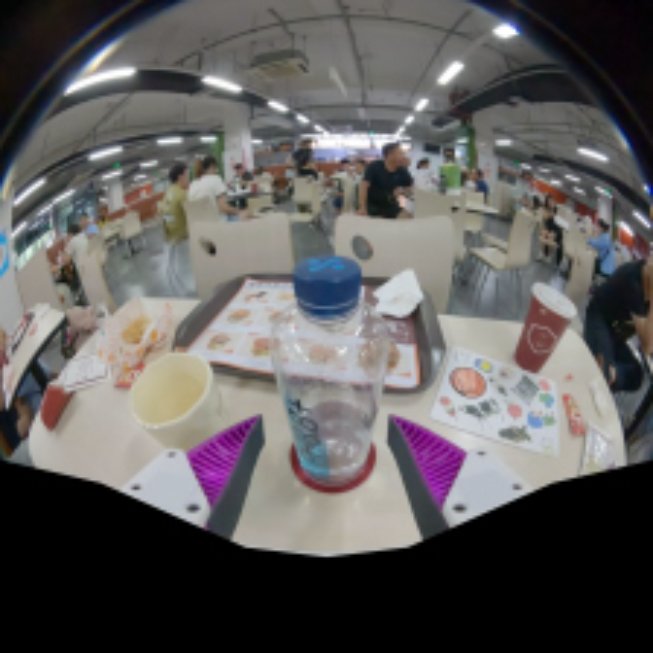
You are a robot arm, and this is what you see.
Find the depth of the blue cap at pixel (327, 284).
(A) 0.102 m
(B) 0.065 m
(A) 0.102 m
Can you tell how far the white napkin at pixel (400, 292) is from the camera?
(A) 0.941 m
(B) 0.446 m
(C) 0.212 m
(B) 0.446 m
So how far is the red coaster at pixel (330, 488) from the pale table at pixel (322, 520)?
(A) 0.065 m
(B) 0.020 m
(C) 0.116 m
(D) 0.036 m
(D) 0.036 m
In terms of distance to the camera, which is greater: pixel (193, 144) or the red paper cup at pixel (543, 327)?
(A) the red paper cup at pixel (543, 327)
(B) pixel (193, 144)
(B) pixel (193, 144)
is the pale table at pixel (322, 520) further away than 0.3 m from cam
(A) Yes
(B) No
(B) No
Looking at this photo, what's the depth of the tray at pixel (257, 327)?
(A) 0.111 m
(B) 0.418 m
(C) 0.215 m
(D) 0.057 m
(B) 0.418 m
